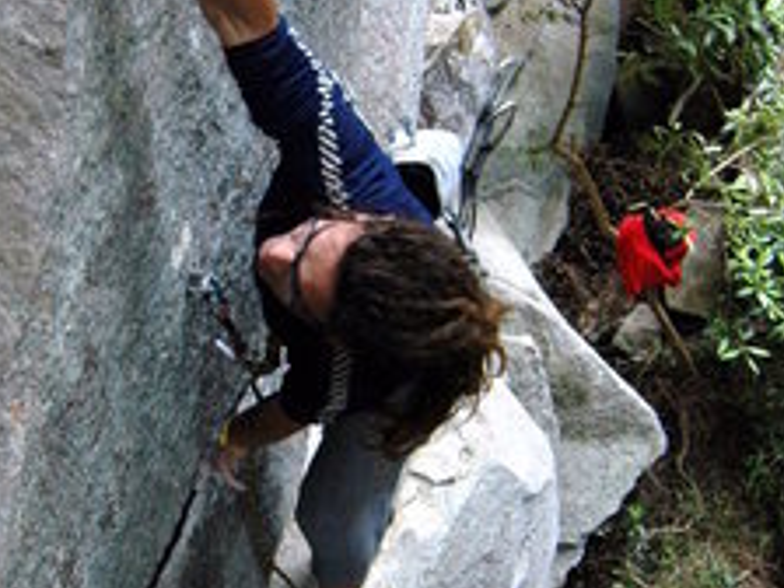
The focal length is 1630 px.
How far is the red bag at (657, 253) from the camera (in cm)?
614.1
